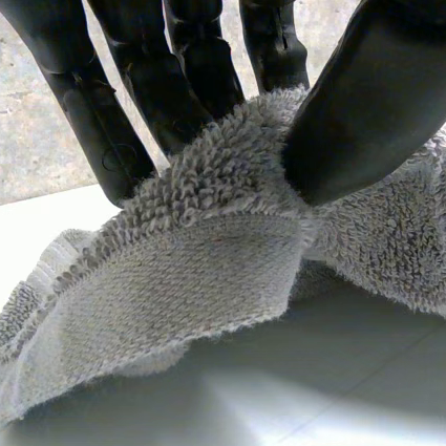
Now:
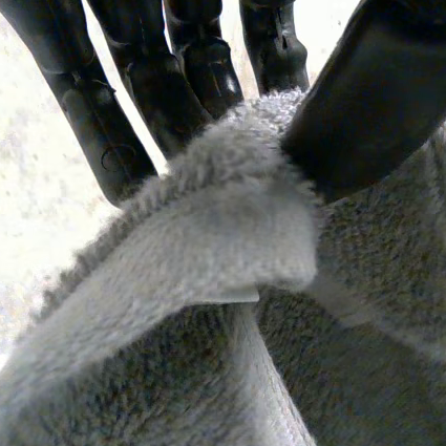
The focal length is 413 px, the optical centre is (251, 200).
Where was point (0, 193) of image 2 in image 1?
out of view
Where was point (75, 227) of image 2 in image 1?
out of view
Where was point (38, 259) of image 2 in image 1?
out of view
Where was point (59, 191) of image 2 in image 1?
out of view
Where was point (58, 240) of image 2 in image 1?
out of view
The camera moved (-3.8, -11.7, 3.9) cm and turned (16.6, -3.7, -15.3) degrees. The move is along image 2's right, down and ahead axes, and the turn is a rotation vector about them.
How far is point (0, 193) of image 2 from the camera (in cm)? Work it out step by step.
Same point in image 1: out of view, so can't triangulate
Depth by eye ≈ 49.8 cm
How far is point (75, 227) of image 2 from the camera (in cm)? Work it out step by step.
Same point in image 1: out of view, so can't triangulate
Depth by eye ≈ 54.3 cm
